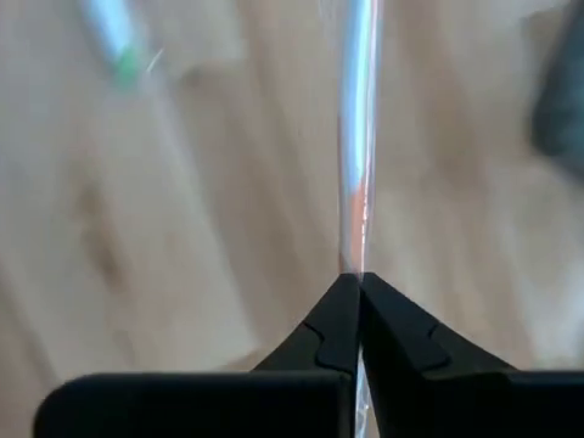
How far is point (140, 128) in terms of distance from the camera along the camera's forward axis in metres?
0.19

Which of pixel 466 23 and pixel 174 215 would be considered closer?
pixel 174 215

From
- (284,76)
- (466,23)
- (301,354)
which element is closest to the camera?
(301,354)

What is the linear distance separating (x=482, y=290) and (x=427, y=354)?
0.663 feet

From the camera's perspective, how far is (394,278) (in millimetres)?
223

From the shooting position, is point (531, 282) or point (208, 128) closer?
point (208, 128)

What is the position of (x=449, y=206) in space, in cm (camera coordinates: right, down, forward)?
(9.5, -0.8, 23.0)

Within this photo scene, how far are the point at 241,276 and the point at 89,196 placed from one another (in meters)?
0.08

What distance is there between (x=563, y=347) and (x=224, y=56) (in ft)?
0.92

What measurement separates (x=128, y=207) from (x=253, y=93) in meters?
0.08

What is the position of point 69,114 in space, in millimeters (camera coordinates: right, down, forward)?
(-99, -47, 185)

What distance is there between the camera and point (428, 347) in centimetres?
6.3

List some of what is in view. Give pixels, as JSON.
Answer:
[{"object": "toothbrush", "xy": [358, 145]}]

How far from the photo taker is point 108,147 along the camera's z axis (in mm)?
189

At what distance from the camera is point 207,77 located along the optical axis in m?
0.20

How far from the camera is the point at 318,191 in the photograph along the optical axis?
0.21 meters

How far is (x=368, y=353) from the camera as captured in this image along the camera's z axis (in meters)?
0.09

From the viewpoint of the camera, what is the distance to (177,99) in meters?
0.20
